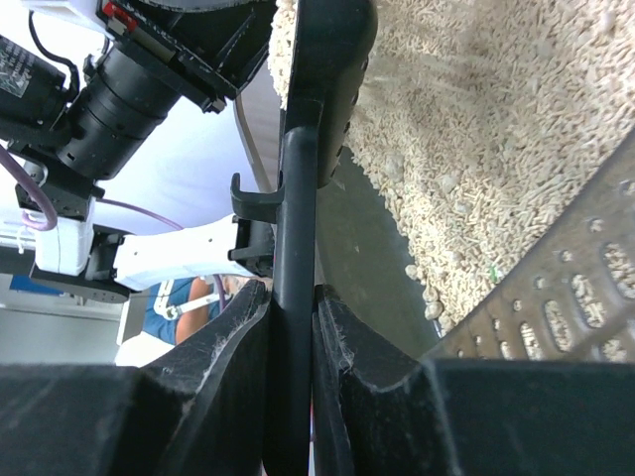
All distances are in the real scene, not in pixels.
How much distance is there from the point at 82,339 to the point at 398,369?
130.61 inches

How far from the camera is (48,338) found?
9.236 ft

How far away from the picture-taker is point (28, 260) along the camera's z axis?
2.724 ft

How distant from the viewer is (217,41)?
0.294 metres

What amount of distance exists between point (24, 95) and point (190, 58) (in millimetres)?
116

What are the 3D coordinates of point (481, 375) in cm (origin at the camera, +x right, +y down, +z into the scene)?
(1.3, 1.1, 3.3)

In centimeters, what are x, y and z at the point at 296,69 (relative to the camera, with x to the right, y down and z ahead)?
(-0.7, -5.5, 14.0)

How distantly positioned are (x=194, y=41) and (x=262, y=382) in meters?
0.260

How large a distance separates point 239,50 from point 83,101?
119 millimetres

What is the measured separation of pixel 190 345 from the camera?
87mm

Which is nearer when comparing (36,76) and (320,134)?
(320,134)

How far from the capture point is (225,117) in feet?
2.344

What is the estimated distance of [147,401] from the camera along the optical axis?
3.4 cm

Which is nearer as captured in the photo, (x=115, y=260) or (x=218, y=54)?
(x=218, y=54)

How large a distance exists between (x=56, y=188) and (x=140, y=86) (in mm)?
127

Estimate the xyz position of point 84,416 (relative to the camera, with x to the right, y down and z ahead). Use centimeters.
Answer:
(-1.7, 1.3, 3.0)

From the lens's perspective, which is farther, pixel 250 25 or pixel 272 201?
pixel 250 25

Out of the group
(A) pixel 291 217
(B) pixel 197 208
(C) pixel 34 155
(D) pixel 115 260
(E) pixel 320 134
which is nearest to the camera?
(A) pixel 291 217

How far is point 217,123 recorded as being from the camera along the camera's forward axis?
720 mm

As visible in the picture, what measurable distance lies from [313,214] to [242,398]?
0.254 feet

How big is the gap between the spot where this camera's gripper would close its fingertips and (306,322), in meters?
0.033

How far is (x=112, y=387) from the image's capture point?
0.103 ft

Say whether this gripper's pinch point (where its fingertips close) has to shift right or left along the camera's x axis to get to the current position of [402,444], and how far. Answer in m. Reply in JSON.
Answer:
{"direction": "right", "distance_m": 0.017}

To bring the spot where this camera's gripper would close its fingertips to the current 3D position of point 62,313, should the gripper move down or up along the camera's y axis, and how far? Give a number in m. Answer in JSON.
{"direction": "down", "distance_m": 0.523}

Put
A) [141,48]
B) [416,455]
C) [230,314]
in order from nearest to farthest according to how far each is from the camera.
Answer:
1. [416,455]
2. [230,314]
3. [141,48]

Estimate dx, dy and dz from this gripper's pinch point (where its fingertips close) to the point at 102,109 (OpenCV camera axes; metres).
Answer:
(-0.144, -0.110, 0.151)

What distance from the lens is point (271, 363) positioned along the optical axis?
0.111 metres
